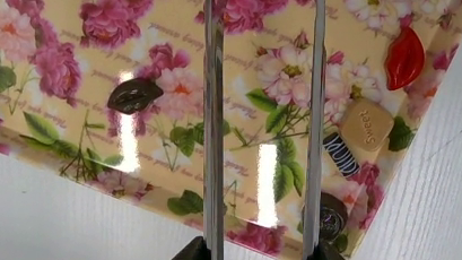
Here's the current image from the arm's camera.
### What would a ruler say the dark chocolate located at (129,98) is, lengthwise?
0.027m

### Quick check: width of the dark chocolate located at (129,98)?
0.019m

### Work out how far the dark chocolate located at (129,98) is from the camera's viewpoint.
0.251m

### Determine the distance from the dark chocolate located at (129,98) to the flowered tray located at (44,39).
0.061m

